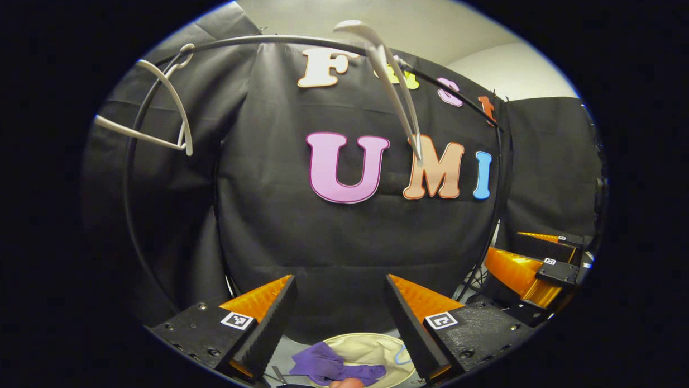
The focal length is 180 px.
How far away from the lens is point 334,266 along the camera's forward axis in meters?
0.624

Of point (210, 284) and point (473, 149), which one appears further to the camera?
point (473, 149)

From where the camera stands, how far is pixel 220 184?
1.625 feet

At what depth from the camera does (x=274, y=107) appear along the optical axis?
56.4 centimetres

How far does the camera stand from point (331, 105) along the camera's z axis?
60.5cm

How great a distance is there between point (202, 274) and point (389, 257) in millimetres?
701

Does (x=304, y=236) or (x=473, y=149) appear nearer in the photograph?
(x=304, y=236)

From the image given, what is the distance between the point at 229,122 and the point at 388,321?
4.175 ft

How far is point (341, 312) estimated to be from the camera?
2.109ft

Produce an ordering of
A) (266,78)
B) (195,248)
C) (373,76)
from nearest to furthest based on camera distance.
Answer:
(195,248) → (266,78) → (373,76)

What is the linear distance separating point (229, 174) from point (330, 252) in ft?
1.558

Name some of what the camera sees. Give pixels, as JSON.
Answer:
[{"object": "bare white hanger", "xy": [398, 88]}, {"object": "black rail", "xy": [286, 39]}, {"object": "cream laundry hamper", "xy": [376, 350]}, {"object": "purple garment", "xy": [333, 368]}]

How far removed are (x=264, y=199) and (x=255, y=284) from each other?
377 mm

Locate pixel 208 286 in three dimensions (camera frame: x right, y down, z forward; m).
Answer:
(-0.456, 0.351, 0.388)

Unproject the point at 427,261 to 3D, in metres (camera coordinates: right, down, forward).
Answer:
(0.372, 0.341, 0.682)

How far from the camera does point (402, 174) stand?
2.127 feet

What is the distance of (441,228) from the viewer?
69.4 cm

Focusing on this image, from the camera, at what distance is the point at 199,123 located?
34.9 centimetres
